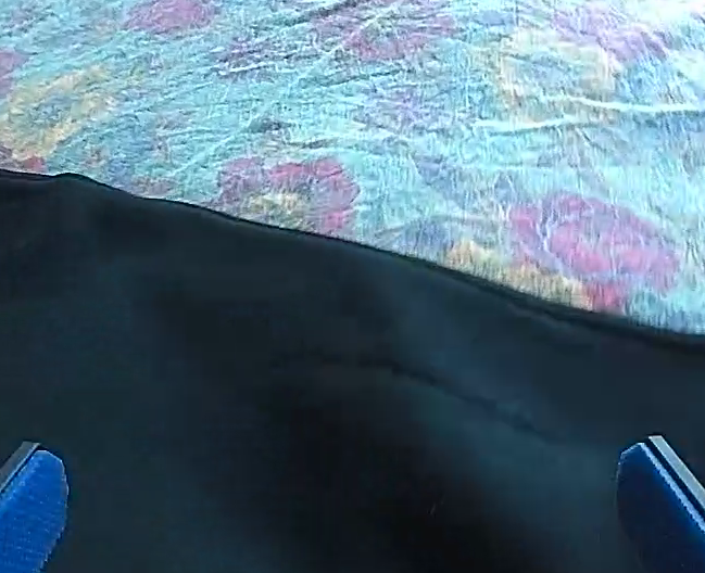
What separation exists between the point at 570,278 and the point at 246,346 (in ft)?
0.40

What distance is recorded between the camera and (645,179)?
273mm

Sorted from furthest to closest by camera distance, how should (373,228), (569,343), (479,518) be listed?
(373,228) > (569,343) > (479,518)

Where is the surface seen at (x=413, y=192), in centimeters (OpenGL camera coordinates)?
(2.6, 3.9, -27.8)

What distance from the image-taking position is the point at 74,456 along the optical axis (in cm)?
19.8

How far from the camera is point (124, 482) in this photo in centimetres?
19.3

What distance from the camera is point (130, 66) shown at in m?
0.35

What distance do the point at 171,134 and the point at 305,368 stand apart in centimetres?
16.0

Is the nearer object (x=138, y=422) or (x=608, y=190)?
(x=138, y=422)

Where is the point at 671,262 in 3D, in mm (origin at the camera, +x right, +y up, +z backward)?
(128, 9, -246)

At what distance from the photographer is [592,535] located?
167 millimetres

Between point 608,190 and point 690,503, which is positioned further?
point 608,190

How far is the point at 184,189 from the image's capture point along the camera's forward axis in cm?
29.0

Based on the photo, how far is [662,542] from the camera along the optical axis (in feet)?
0.31

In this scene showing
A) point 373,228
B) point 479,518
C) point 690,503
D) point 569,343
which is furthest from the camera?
point 373,228

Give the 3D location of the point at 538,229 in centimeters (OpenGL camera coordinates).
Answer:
(7.5, 2.3, -26.1)

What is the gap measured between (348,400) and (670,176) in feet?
0.59

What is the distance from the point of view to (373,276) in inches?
9.25

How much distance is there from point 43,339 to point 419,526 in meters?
0.15

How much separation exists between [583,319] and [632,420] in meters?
0.04

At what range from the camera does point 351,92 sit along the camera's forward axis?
0.32 meters

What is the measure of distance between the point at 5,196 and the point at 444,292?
0.651ft

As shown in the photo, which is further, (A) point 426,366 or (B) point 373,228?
(B) point 373,228
